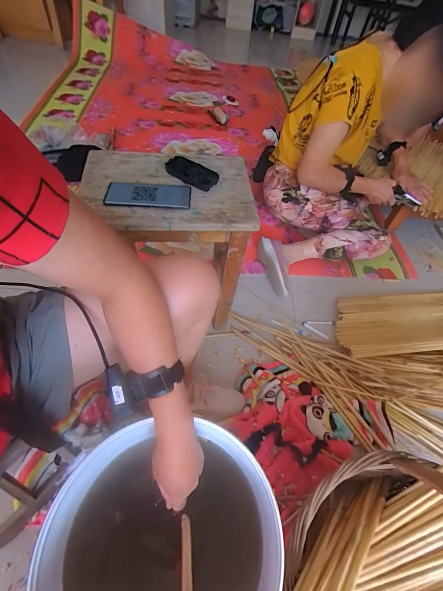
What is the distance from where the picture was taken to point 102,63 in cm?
215.0

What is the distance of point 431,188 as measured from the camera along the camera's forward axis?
106.6 cm

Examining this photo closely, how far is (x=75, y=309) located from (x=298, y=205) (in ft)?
2.959

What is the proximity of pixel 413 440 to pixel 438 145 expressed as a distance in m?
1.320

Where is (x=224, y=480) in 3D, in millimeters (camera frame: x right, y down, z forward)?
(6, 299, 455)

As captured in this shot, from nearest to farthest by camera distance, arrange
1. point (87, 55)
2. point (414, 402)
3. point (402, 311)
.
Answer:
1. point (414, 402)
2. point (402, 311)
3. point (87, 55)

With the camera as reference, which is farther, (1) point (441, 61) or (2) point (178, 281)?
(1) point (441, 61)

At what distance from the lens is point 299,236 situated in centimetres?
113.8

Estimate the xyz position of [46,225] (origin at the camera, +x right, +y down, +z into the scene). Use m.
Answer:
(-0.135, -0.054, 0.226)

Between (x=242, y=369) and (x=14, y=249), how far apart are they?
2.318 feet

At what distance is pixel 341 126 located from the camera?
85.3 cm

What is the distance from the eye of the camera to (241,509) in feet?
1.394

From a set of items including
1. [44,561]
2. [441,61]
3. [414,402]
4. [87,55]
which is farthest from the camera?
[87,55]

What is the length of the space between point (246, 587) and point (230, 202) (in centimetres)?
61.6

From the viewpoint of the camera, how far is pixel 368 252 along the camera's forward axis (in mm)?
1024

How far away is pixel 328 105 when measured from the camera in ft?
2.820

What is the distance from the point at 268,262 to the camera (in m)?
1.008

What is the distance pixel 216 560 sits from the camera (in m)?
0.394

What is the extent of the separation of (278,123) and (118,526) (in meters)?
2.154

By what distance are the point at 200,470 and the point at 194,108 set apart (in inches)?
77.58

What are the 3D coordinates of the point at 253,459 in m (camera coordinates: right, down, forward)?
(0.047, 0.239, 0.410)

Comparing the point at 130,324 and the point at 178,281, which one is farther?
the point at 178,281

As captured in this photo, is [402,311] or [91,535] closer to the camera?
[91,535]
